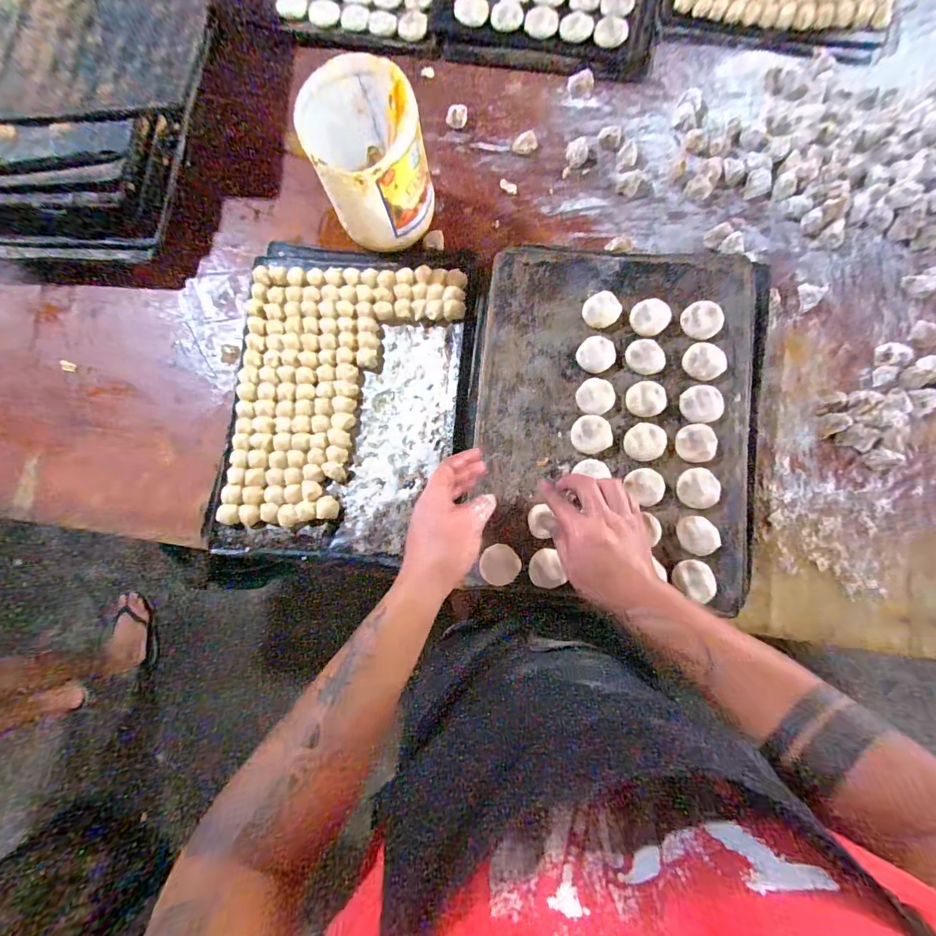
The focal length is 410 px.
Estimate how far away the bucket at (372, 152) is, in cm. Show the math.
Edges: (334, 56), (400, 251)
Physical size ≈ 27.7 cm
Size in pixels = √((400 - 334)² + (251 - 56)²) = 206 px
Depth = focal length × physical size / size in pixels = 410 × 27.7 / 206 = 55.1 cm
